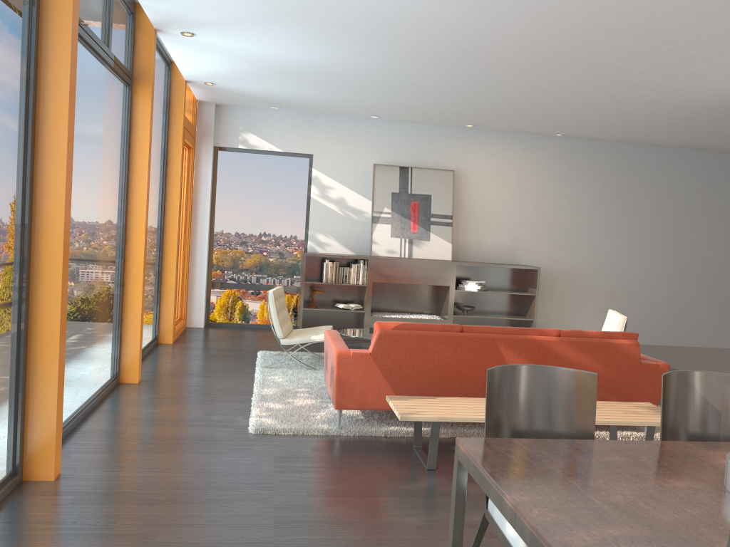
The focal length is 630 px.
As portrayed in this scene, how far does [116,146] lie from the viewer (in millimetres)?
5221

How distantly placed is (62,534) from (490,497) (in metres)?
2.06

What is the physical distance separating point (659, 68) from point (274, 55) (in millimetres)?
3588

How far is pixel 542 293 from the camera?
32.1ft

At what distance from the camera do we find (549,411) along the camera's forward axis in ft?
8.76

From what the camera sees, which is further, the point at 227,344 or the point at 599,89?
the point at 227,344

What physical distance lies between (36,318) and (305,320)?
5.79 metres

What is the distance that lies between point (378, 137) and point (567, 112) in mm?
2698

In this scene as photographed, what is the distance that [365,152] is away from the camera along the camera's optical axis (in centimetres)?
925

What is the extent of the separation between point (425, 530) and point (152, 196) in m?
4.97

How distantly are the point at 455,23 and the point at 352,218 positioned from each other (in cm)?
462

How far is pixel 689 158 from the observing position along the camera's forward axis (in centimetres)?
1000

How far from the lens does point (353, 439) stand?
14.9ft

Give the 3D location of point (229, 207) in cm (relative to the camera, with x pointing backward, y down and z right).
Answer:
(-910, -87, -194)

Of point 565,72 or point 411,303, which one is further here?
point 411,303

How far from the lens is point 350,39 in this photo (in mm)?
5475

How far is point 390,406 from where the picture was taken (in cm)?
426

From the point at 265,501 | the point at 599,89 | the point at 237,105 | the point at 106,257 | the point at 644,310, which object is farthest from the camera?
the point at 644,310

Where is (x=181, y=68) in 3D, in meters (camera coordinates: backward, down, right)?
(-6.91, -2.18, -2.01)

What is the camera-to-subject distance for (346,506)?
11.2 ft

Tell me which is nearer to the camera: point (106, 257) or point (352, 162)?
point (106, 257)

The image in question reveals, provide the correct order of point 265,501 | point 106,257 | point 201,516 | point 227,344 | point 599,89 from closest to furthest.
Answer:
point 201,516
point 265,501
point 106,257
point 599,89
point 227,344

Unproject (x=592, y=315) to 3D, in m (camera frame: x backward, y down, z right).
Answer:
(-9.93, 0.75, 3.57)
